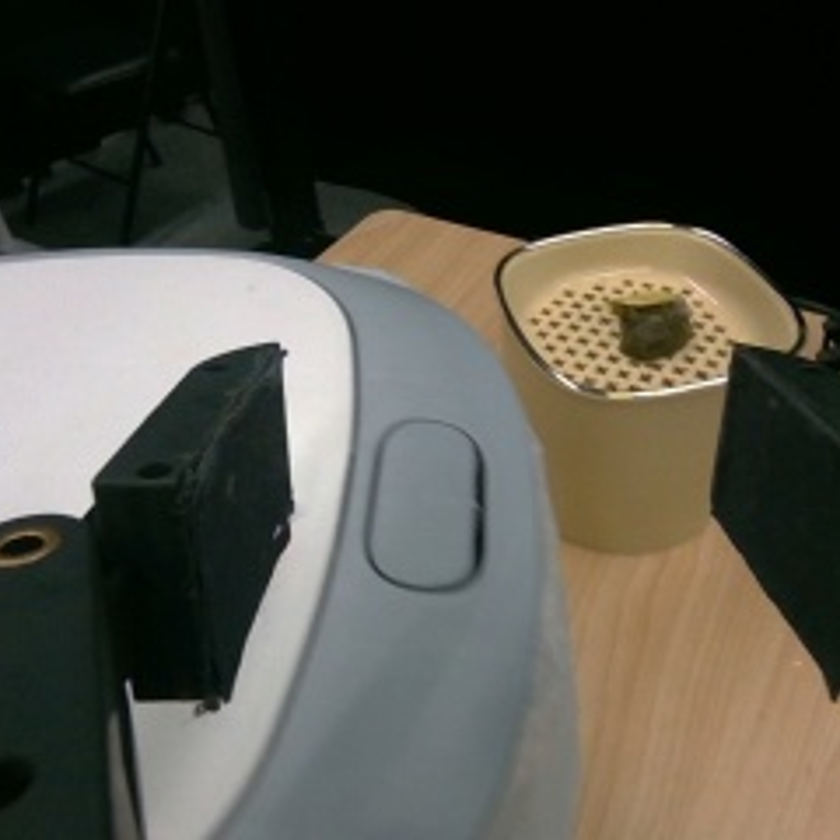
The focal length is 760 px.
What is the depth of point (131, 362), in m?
0.17
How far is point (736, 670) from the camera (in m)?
0.38
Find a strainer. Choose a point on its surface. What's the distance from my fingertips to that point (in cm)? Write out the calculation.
Where the fingertips would meet: pixel (485, 387), depth ≈ 10.8 cm
Strainer: pixel (624, 411), depth ≈ 34.8 cm
Forward = object depth - fingertip depth = 34.8 - 10.8 = 24.0 cm
Right of the fingertips ≈ 7.4 cm
Down from the fingertips ≈ 0.0 cm
Total distance = √(forward² + right² + down²) = √(24.0² + 7.4² + 0.0²) = 25.1 cm
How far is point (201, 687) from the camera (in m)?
0.08
